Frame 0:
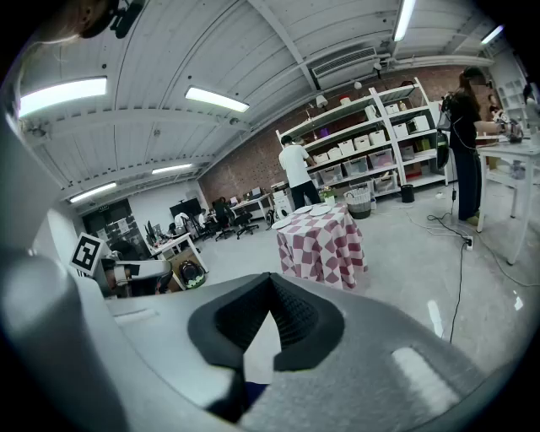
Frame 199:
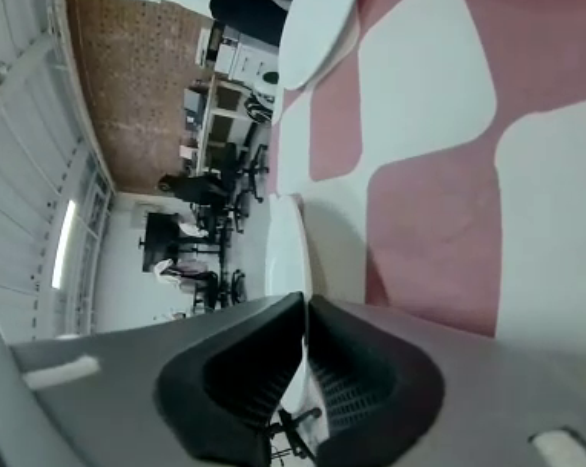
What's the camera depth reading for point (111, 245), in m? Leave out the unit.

4.2

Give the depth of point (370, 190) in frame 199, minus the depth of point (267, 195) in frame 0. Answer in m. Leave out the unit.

-3.4

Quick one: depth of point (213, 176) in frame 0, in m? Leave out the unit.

4.6

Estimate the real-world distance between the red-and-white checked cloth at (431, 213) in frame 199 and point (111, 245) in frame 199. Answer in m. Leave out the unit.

5.5

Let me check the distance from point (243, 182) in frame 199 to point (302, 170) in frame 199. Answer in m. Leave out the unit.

3.3

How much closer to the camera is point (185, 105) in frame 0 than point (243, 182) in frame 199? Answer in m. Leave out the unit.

1.7

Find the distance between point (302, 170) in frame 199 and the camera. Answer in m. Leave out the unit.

0.2

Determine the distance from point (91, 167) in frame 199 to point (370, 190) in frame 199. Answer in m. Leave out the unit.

5.0

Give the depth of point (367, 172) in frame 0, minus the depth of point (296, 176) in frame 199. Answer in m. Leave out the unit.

1.6

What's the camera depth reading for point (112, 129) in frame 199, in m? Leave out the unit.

2.7

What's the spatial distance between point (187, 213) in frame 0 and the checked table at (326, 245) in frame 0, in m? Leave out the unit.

5.2

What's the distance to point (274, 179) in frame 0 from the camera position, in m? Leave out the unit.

3.5

